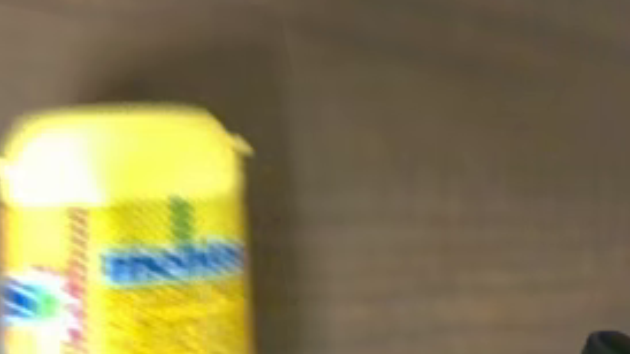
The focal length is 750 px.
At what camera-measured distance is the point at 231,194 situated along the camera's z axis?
171mm

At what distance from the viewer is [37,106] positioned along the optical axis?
0.661 ft

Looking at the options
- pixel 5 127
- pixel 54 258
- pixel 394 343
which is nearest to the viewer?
pixel 54 258

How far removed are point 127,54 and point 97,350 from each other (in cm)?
9.2

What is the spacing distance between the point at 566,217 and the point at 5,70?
0.17 metres

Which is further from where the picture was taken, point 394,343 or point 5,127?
point 394,343

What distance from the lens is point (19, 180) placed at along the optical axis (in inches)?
6.17

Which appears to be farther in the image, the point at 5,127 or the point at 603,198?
the point at 603,198

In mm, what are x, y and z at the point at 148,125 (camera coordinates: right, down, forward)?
(-37, -11, 160)

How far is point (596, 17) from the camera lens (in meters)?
0.24

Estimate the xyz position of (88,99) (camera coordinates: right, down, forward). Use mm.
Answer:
(-64, -22, 204)

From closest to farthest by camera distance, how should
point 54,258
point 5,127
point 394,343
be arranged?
point 54,258
point 5,127
point 394,343

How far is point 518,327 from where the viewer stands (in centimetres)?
22.9

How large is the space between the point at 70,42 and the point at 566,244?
0.16 meters

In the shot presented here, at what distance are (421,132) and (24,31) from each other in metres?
0.12

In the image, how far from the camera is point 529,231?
0.756 ft

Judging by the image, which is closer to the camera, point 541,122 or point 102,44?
point 102,44

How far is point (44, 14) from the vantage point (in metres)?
0.20

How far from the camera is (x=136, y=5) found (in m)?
0.21

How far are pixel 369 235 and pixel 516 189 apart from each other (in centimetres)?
4.6

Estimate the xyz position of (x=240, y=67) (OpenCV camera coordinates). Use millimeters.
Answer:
(-22, -32, 214)

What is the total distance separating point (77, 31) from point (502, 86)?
126 millimetres

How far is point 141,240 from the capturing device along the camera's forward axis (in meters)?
0.15
